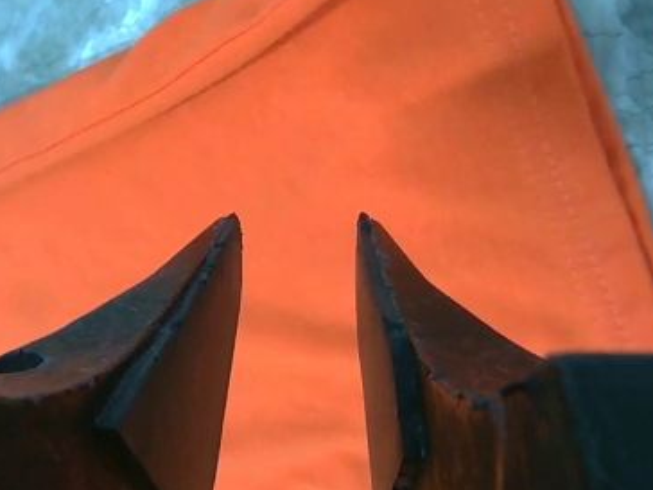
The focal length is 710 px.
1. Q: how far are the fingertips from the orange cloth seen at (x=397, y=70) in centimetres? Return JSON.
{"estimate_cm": 5.8}
